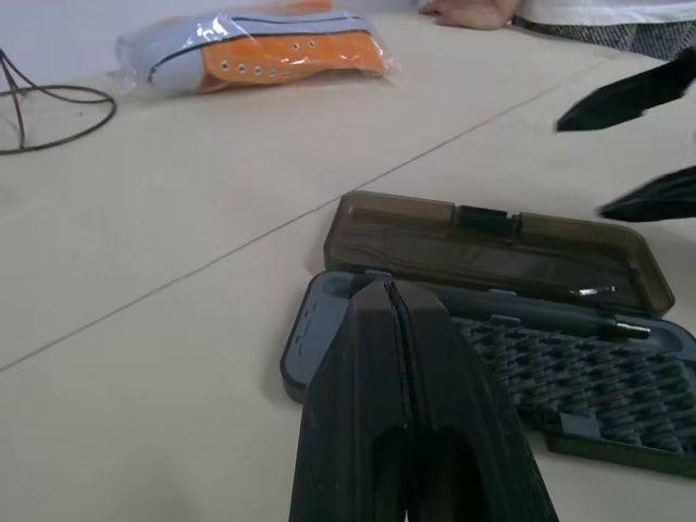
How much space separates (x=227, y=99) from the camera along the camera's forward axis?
1.511 ft

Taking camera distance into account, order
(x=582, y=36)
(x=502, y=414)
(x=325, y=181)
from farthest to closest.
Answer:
(x=582, y=36)
(x=325, y=181)
(x=502, y=414)

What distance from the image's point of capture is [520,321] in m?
0.218

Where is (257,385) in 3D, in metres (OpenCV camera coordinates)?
(-0.043, 0.058, 0.204)

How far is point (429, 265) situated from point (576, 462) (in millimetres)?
126

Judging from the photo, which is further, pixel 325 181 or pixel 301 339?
pixel 325 181

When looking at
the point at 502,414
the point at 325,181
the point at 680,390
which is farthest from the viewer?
the point at 325,181

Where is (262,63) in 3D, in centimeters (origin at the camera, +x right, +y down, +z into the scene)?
(-8.7, -20.4, 43.6)

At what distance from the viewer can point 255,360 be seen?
21.4 centimetres

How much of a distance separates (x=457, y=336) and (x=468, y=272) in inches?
7.79

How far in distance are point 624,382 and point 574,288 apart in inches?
2.81

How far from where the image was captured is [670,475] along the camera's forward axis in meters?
0.178

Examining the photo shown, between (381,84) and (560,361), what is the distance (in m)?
0.401

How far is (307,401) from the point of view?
0.069m

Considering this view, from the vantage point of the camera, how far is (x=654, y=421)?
0.183 metres

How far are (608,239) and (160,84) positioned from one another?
411 millimetres

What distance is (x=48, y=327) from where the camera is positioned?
0.226 metres

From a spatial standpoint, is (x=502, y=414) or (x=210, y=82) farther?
(x=210, y=82)

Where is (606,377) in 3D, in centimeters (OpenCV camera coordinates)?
(12.1, 5.4, 19.8)

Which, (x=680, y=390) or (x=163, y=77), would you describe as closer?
(x=680, y=390)

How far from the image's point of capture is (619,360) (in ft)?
0.672

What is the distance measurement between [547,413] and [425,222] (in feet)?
0.478

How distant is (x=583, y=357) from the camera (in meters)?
0.205
